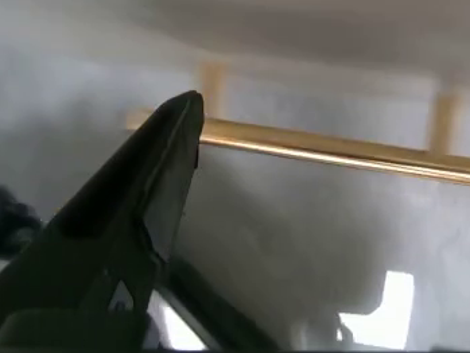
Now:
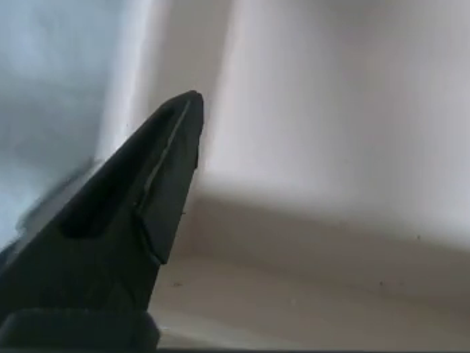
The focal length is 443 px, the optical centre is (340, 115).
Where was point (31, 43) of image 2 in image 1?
out of view
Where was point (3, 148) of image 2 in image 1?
out of view
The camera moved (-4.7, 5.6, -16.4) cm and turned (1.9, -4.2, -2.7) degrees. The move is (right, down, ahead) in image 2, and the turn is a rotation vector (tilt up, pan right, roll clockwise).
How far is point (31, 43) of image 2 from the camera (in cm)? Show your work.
In image 1: out of view, so can't triangulate
Depth ≈ 83.1 cm
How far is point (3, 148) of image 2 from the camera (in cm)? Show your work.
In image 1: out of view, so can't triangulate
Depth ≈ 82.8 cm
